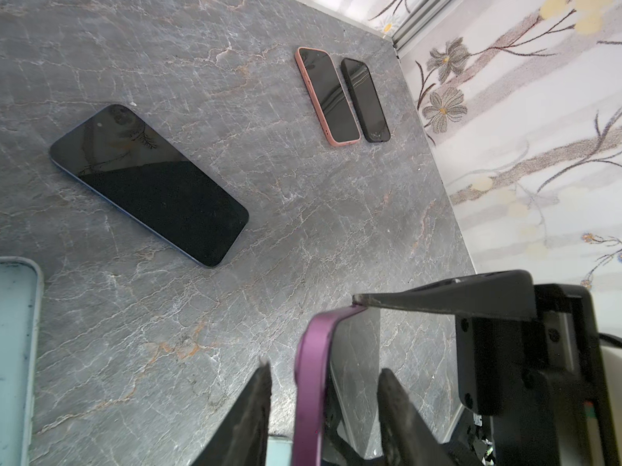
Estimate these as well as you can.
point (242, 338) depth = 10.1 in
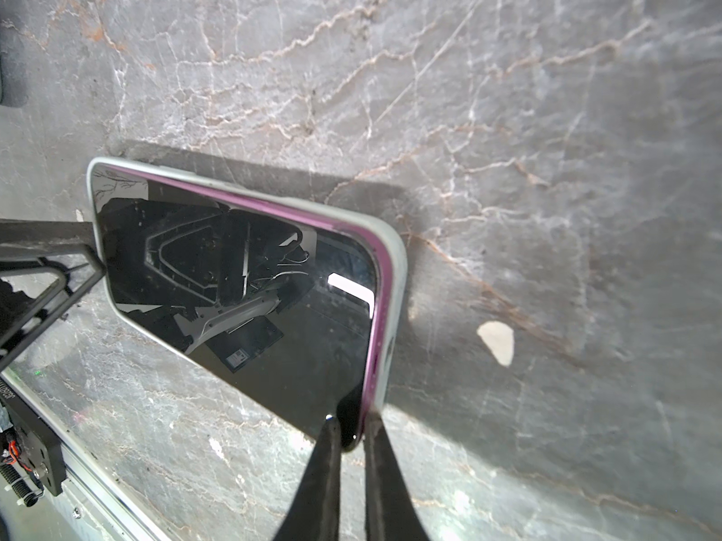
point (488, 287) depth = 3.3 in
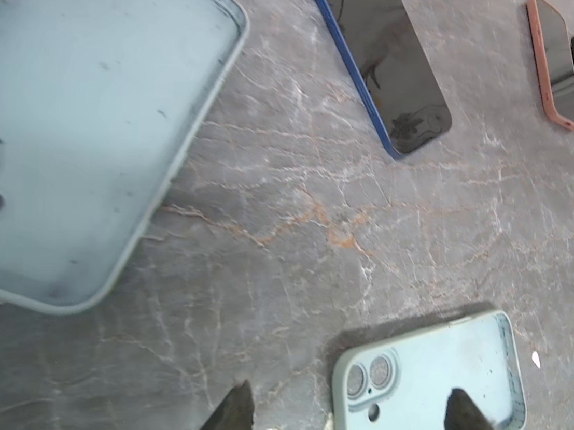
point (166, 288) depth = 6.0 in
